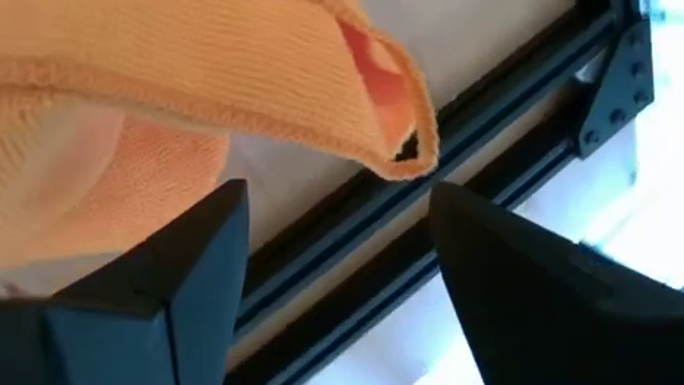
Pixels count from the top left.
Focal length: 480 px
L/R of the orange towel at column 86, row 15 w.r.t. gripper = Left.
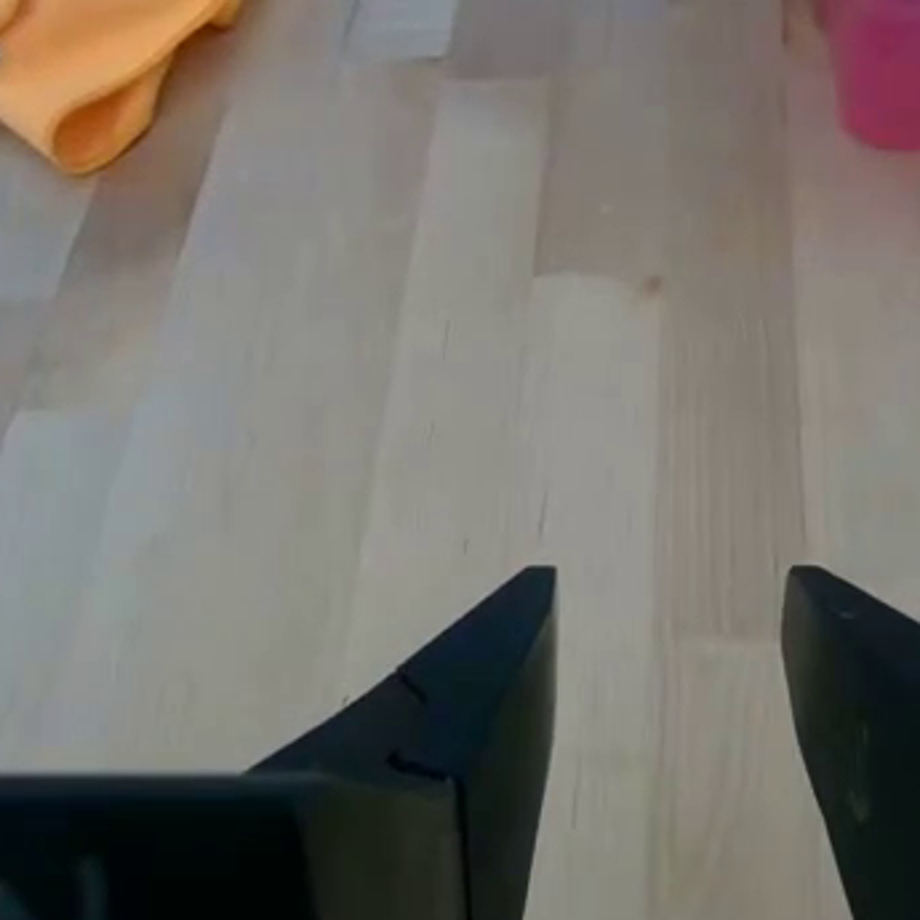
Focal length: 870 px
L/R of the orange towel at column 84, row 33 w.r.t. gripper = Left.
